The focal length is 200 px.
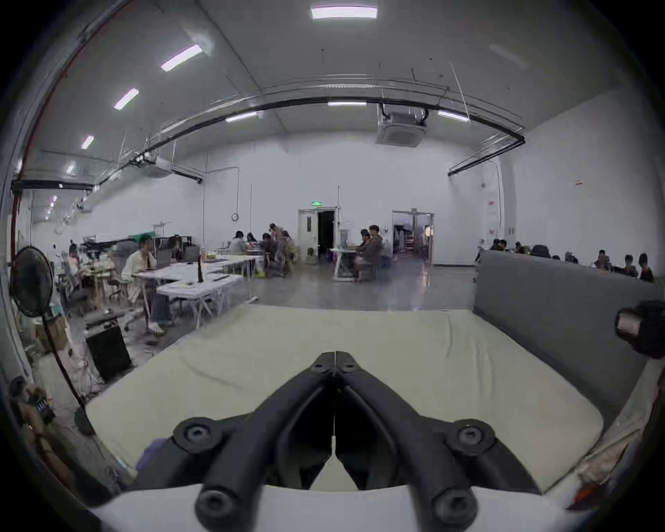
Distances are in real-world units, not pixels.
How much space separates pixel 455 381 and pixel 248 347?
99.0 centimetres

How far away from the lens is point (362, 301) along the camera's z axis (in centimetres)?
331.3

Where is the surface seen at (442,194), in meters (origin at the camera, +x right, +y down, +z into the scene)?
(4.279, -2.816, 6.650)

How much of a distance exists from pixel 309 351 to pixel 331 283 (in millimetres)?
3694

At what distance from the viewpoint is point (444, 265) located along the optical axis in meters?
6.989

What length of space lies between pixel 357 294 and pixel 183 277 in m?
2.930

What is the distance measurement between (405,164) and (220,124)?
7.209m

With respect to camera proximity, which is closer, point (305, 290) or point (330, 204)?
point (305, 290)

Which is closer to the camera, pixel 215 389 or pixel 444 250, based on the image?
pixel 215 389

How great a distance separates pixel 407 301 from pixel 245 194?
7.230 meters

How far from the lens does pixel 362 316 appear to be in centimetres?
138.8

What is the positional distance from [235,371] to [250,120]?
7.794m

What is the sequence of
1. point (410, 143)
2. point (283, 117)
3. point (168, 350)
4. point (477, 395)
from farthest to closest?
1. point (283, 117)
2. point (410, 143)
3. point (168, 350)
4. point (477, 395)

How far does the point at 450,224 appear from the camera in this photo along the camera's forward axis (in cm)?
677.3

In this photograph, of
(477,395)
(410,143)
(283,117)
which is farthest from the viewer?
(283,117)

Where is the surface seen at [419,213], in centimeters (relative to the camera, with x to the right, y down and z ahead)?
(328.9, -201.6, 685.5)

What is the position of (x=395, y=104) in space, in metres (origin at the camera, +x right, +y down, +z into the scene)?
(1.163, -3.025, 2.732)

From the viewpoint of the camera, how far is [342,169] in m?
6.851

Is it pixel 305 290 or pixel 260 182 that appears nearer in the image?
pixel 305 290

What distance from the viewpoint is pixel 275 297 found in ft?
11.113

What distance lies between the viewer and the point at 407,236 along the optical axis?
7.214 meters

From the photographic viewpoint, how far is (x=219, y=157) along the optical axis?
7091 millimetres

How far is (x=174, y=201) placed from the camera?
758.1 cm
